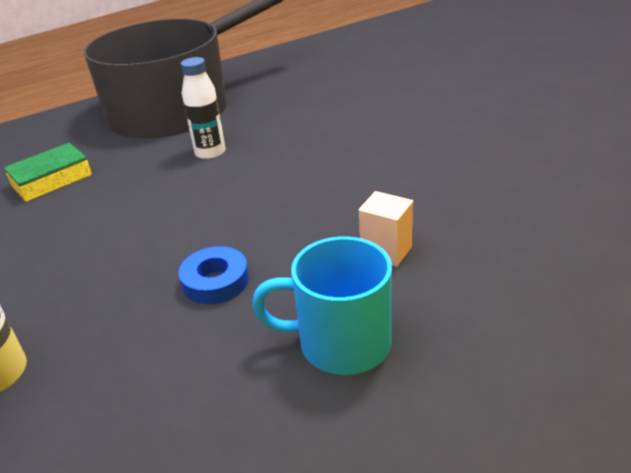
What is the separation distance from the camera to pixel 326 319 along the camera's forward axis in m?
0.478

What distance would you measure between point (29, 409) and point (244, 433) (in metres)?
0.188

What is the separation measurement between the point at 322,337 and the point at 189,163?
16.61 inches

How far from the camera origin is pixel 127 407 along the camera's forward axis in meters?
0.499

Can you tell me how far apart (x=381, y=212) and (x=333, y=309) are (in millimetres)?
160

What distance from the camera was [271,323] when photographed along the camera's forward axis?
0.526 meters

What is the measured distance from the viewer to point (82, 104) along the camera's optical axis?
1025 mm

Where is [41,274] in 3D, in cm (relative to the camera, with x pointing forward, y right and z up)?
(65.2, -29.8, -4.1)

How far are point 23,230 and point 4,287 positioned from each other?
0.358 ft

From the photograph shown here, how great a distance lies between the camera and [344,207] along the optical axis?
2.342 feet

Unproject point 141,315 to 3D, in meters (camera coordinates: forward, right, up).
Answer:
(0.588, -0.169, -0.077)

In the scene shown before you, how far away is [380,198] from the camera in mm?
618

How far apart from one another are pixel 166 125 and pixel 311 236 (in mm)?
346

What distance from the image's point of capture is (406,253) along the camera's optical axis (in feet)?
2.088

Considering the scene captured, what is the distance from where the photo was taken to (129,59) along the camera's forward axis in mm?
999

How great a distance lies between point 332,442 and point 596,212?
399 mm

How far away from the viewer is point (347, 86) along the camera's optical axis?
0.996m

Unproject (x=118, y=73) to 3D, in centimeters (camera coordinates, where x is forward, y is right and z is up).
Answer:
(84.0, -27.4, 22.7)
